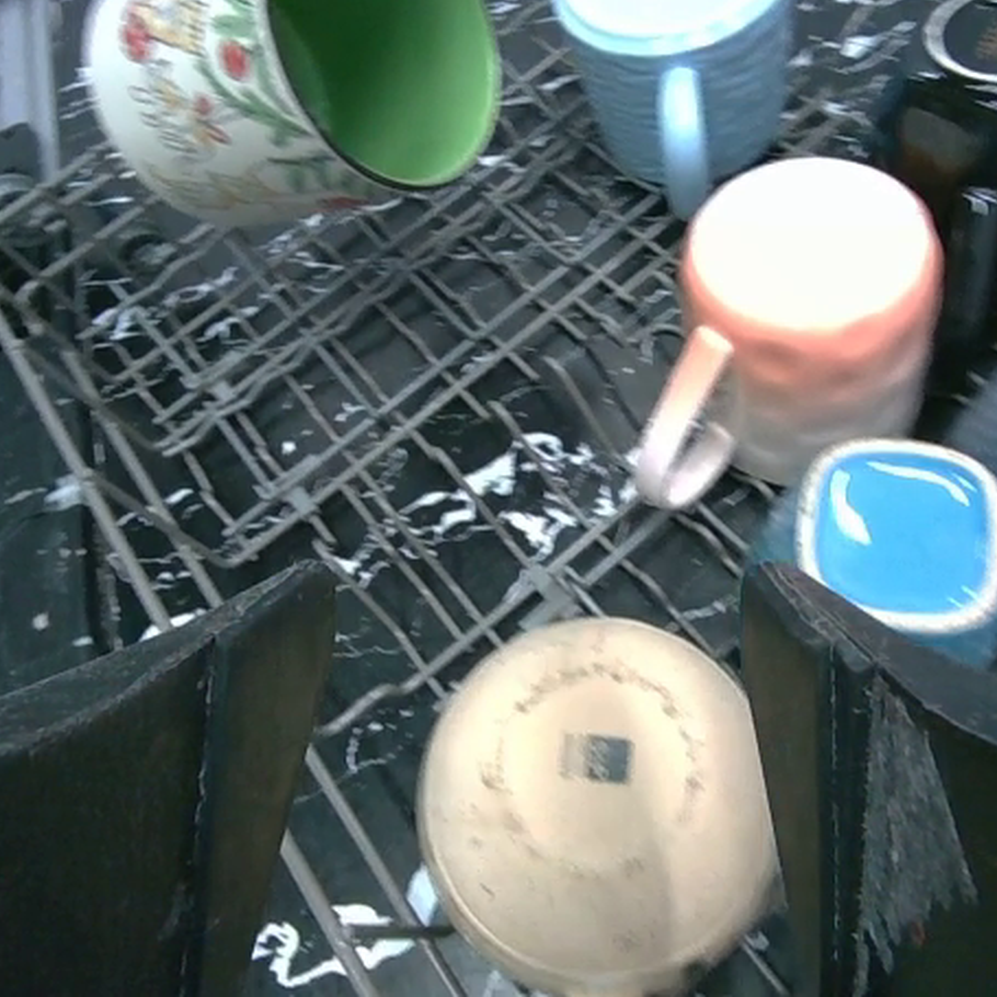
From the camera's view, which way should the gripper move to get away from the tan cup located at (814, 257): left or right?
left
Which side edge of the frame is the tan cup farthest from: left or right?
left
